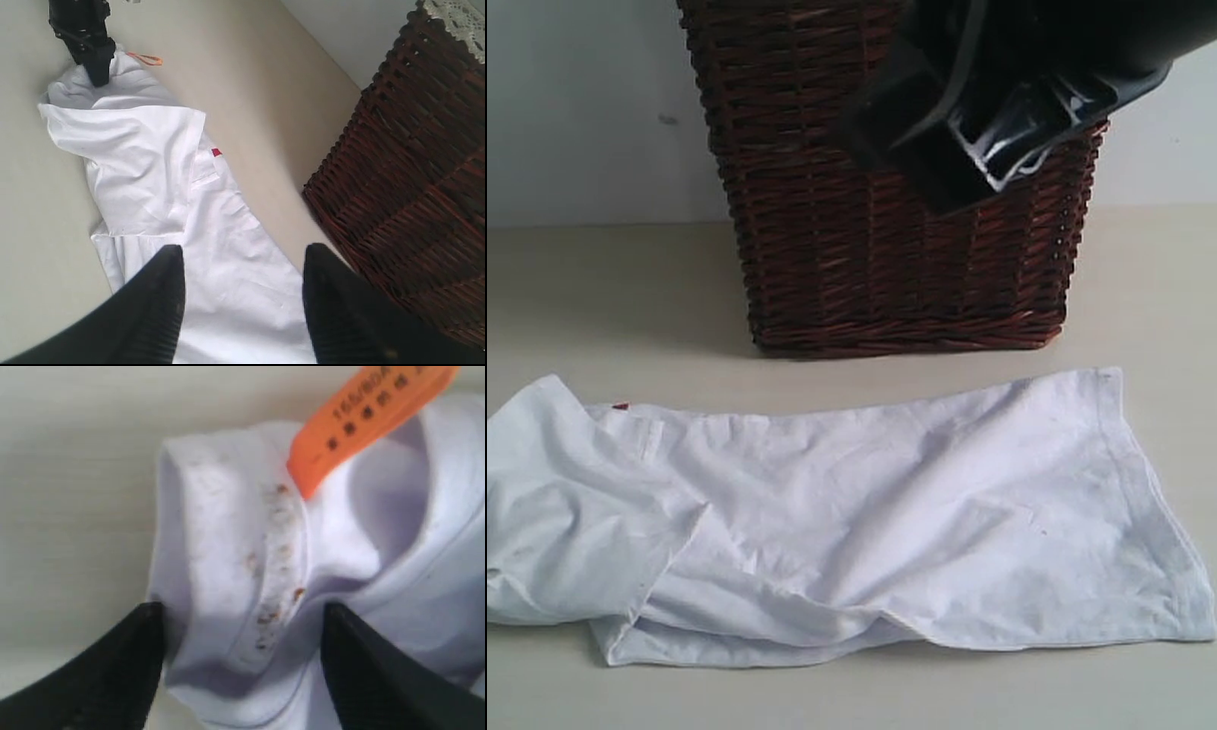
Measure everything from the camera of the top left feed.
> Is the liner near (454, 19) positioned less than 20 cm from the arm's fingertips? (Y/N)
N
